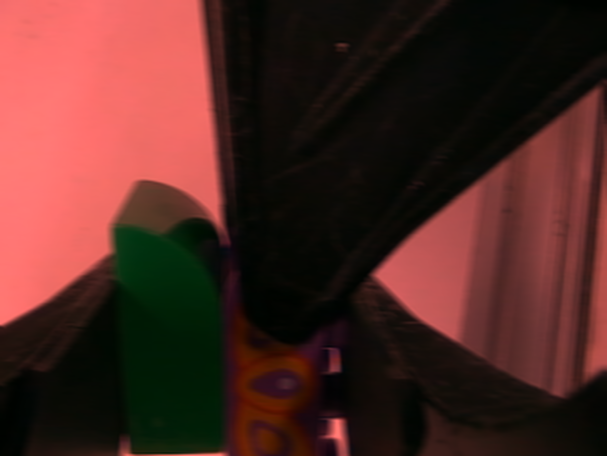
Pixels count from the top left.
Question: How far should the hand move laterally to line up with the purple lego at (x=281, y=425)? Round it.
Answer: Right 0.01 m.

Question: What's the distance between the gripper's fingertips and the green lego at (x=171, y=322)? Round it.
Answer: Roughly 0.03 m.

